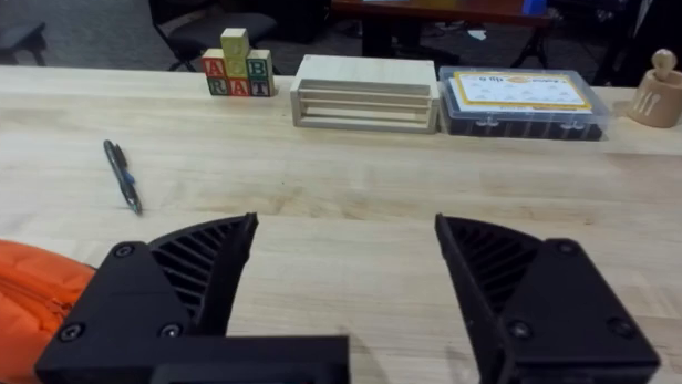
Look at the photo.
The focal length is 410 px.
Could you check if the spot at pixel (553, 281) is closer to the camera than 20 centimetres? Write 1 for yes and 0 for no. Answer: 1
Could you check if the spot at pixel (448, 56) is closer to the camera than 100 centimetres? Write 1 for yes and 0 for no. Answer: 0
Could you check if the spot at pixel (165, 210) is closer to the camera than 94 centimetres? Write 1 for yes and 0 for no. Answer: 1
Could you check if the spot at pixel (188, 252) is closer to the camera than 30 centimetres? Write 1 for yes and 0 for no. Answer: 1
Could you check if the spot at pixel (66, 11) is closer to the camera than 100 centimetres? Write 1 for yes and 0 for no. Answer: 0
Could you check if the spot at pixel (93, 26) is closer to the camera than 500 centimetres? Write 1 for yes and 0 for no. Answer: 1
